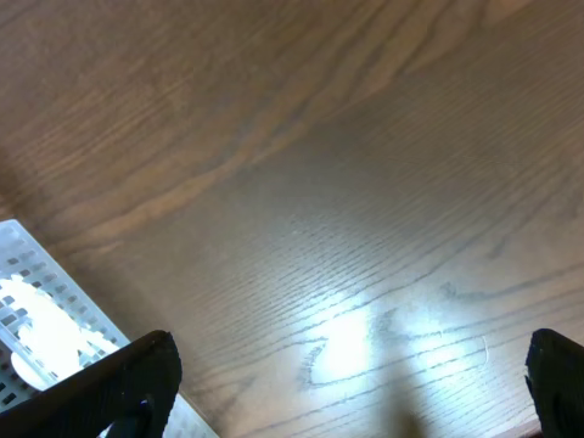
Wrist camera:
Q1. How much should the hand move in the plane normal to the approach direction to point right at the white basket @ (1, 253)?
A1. Left 29.1 cm, down 9.4 cm.

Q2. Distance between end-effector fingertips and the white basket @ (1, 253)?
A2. 37.2 cm.

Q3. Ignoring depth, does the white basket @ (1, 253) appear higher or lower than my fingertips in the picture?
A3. Higher.

